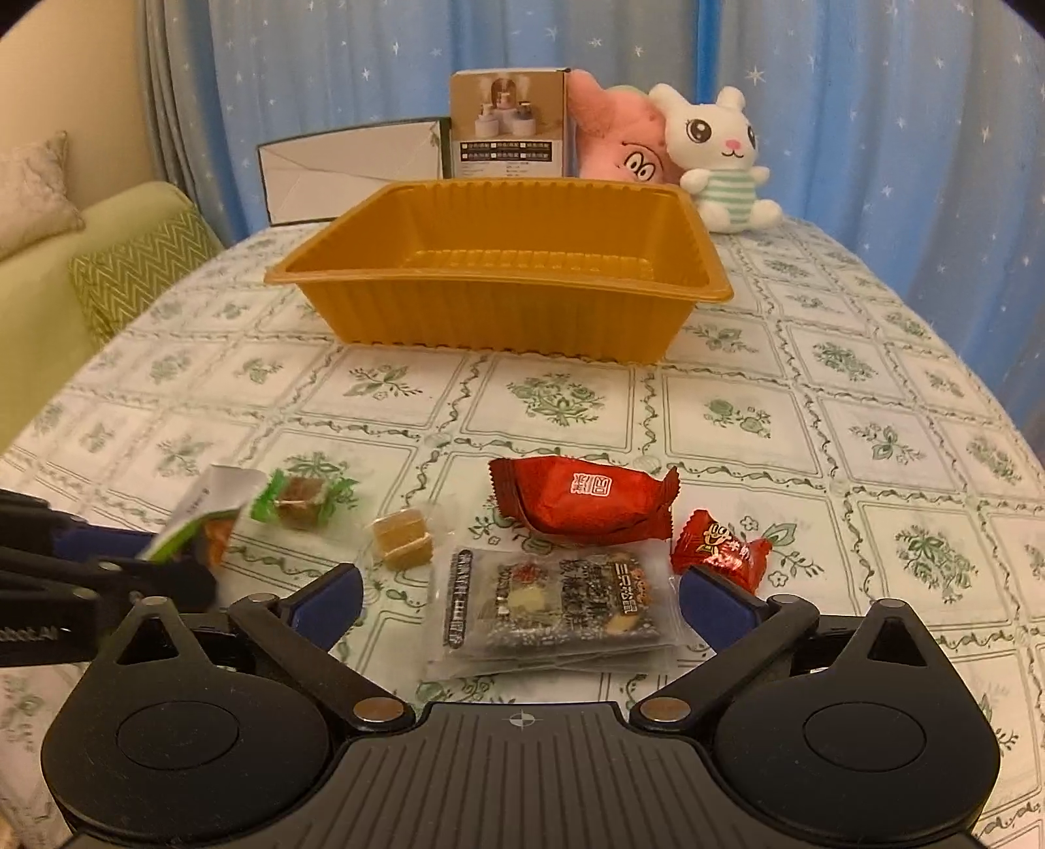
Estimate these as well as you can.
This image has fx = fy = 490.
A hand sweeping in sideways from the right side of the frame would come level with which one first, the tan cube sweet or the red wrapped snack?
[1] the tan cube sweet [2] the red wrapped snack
2

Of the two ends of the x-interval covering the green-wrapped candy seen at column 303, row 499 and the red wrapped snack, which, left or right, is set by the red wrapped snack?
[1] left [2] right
2

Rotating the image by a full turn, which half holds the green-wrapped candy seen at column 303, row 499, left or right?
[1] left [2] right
1

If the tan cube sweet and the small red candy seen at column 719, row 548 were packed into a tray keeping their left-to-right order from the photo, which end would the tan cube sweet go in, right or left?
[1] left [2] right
1

